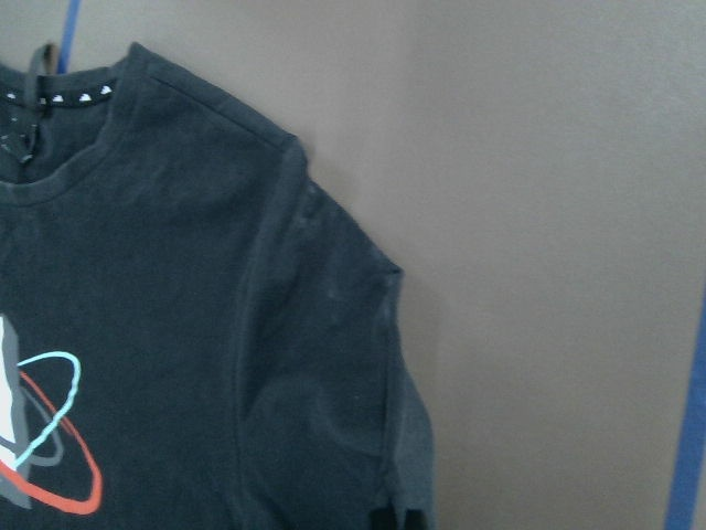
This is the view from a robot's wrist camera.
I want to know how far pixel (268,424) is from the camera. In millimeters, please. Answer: 267 millimeters.
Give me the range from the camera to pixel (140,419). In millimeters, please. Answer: 295 millimeters.
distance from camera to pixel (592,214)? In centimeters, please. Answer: 23.6 centimeters.
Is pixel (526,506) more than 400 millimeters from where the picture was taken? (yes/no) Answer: No.
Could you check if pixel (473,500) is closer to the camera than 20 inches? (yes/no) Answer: Yes.
